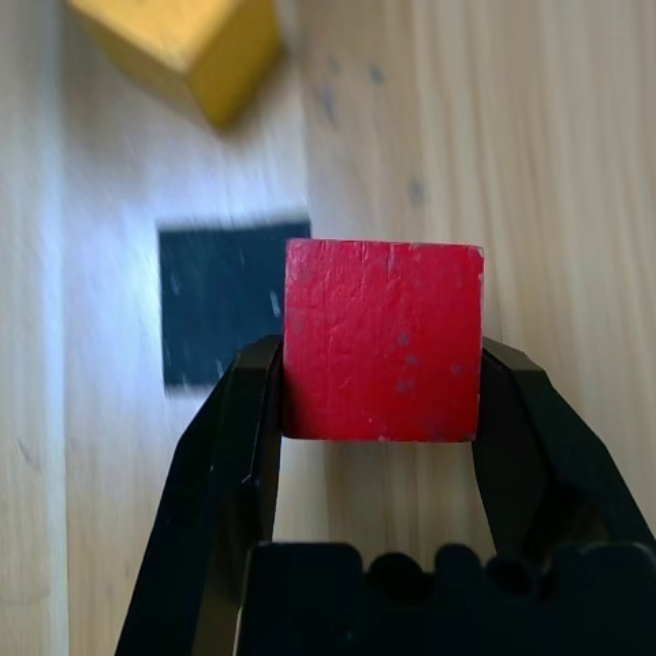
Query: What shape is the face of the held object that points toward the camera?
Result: Roughly square
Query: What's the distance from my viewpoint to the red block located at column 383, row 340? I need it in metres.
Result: 0.113
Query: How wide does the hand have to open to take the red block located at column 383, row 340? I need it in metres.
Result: 0.042
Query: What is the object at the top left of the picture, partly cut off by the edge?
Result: It is a yellow block.
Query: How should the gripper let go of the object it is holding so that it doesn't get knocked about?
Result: Lower it until it rests on a clear, flat spot, then open the jaws slowly.
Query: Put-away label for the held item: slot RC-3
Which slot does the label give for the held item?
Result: Slot RC-3
